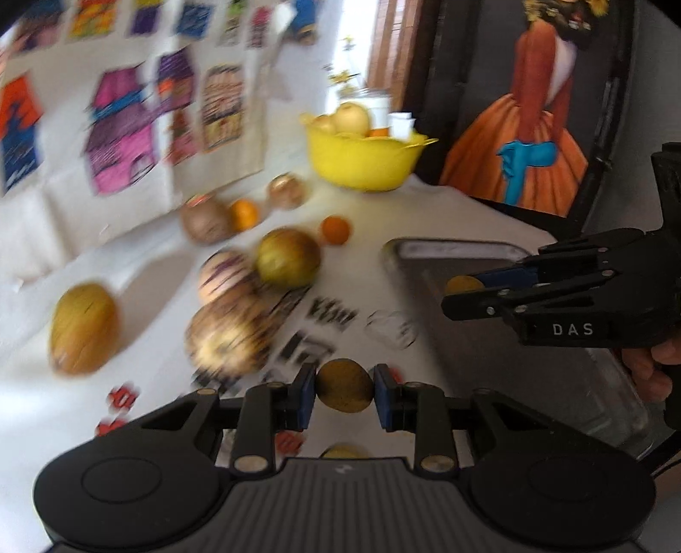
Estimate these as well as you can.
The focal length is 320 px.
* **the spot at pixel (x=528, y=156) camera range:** 32 inches
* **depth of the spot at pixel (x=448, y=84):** 26 inches
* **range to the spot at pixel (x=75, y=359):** 5 inches
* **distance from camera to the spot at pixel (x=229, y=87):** 12 inches
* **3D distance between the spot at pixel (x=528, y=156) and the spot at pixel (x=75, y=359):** 43 inches
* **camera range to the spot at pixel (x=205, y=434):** 3 inches
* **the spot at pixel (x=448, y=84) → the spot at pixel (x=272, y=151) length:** 20 inches
